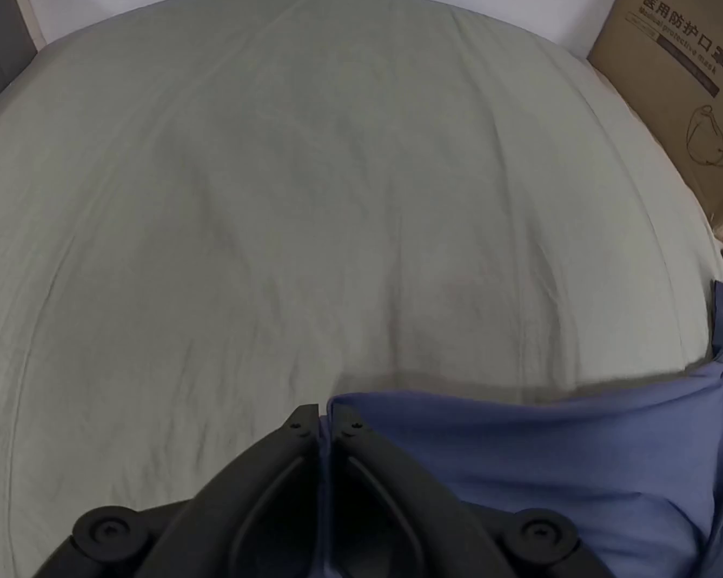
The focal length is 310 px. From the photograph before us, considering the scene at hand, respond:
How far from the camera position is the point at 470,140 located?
0.219 m

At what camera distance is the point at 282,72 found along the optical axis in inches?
8.96

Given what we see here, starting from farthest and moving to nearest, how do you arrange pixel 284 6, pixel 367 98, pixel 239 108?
pixel 284 6
pixel 367 98
pixel 239 108

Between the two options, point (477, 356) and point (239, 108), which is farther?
point (239, 108)

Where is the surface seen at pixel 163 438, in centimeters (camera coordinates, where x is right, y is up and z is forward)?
(-8.6, -6.9, 10.7)

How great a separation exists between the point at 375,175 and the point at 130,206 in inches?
6.22

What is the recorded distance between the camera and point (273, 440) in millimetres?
82

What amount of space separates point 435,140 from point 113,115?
282 mm

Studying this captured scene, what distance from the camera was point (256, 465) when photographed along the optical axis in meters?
0.068

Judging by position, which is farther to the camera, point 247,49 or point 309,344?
point 247,49

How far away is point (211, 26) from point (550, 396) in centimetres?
53.1

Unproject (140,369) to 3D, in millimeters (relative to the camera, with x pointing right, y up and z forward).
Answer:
(-103, -40, 117)

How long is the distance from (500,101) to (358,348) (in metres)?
0.294

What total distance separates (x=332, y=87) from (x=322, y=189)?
0.123 metres

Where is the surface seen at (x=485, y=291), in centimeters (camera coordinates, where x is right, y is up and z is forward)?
(6.9, -0.2, 16.3)

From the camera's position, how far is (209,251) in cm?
14.7

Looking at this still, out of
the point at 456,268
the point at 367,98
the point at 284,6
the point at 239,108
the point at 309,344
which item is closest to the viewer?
the point at 309,344

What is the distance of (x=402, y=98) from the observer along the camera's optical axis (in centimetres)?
23.1

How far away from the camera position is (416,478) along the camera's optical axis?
67 millimetres

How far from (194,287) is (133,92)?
245mm

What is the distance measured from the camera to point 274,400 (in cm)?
12.4

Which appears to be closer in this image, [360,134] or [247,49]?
[360,134]

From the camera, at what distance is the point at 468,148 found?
0.702 feet
